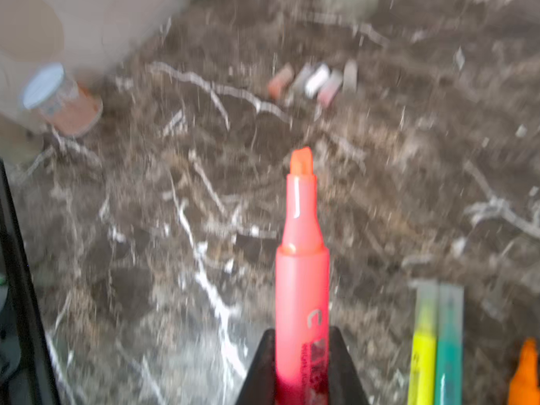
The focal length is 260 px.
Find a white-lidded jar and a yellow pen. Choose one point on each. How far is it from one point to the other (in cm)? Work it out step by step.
White-lidded jar: at (58, 99), depth ≈ 36.9 cm
Yellow pen: at (422, 350), depth ≈ 18.1 cm
Offset across the image ≈ 48.4 cm
Depth offset = 36.9 − 18.1 = 18.8 cm
Straight-line distance = √(offset across the image² + depth offset²) = √(48.4² + 18.8²) = 51.9 cm
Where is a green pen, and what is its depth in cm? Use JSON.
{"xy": [449, 350], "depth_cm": 17.7}
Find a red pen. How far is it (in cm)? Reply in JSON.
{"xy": [301, 253], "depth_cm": 7.1}
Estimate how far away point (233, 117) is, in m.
0.340
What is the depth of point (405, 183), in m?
0.247
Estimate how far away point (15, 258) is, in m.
0.329
